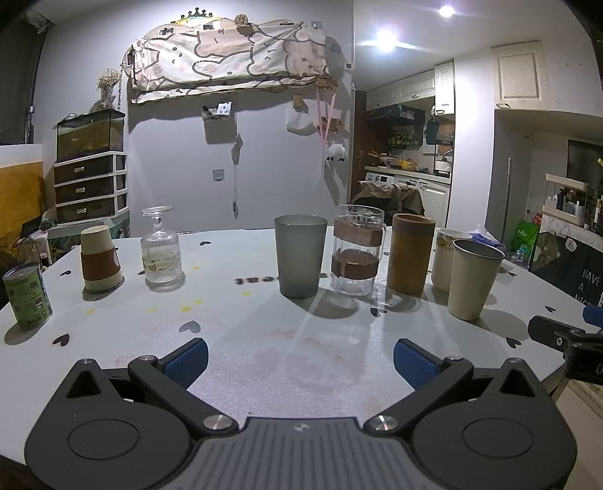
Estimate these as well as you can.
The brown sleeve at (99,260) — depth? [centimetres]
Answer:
38.3 cm
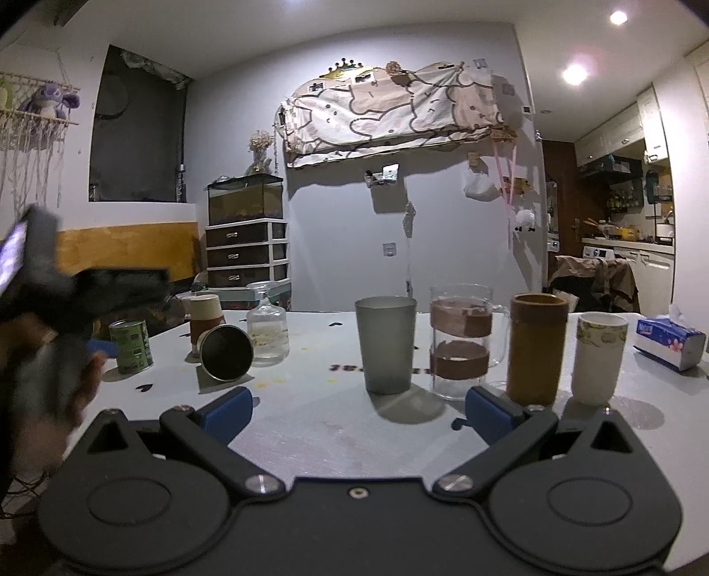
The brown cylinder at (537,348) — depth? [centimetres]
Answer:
32.3 cm
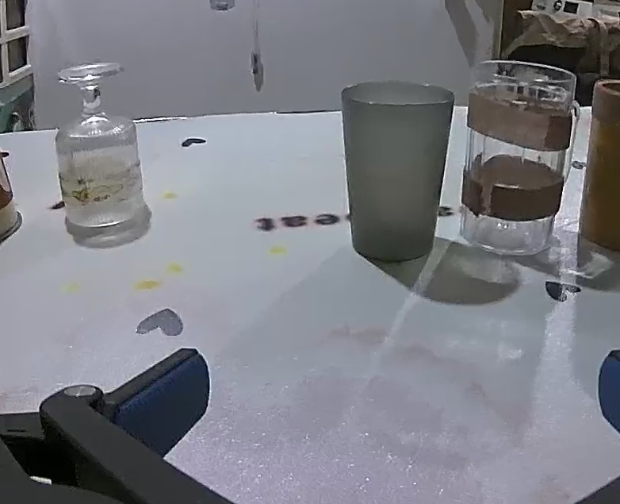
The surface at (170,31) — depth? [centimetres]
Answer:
125.8 cm
